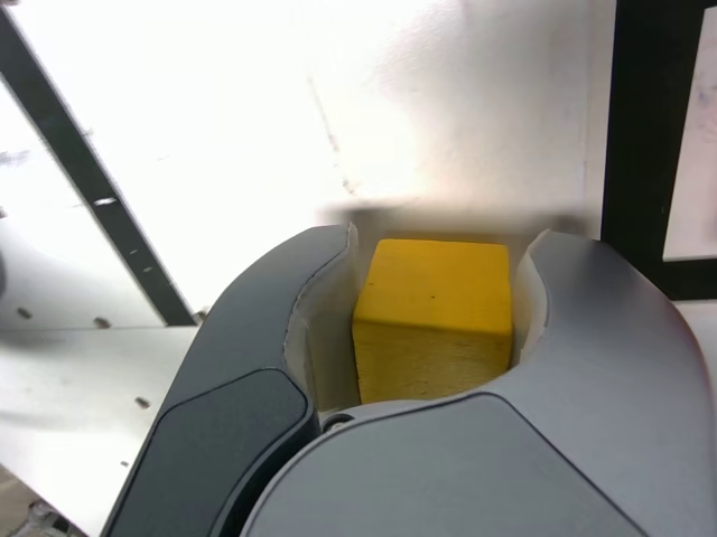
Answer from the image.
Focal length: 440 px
**Point to a small matte yellow cube. Format: JSON**
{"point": [436, 285]}

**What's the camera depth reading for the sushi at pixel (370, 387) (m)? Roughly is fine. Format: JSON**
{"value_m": null}

**Find the distance between the spot at (299, 257) and the camera. (Unit: m) Roughly is fine. Format: JSON**
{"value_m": 0.10}

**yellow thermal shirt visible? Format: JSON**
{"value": false}

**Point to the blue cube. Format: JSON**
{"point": null}

